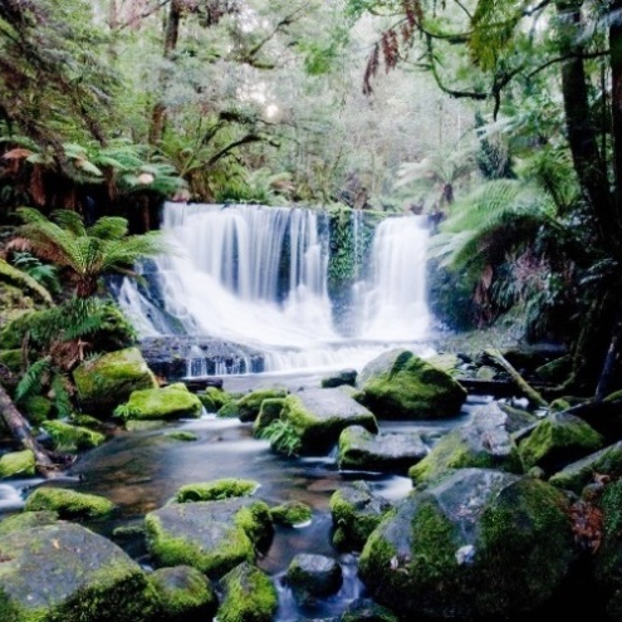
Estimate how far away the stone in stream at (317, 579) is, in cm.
320.7
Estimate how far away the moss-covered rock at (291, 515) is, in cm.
410.5
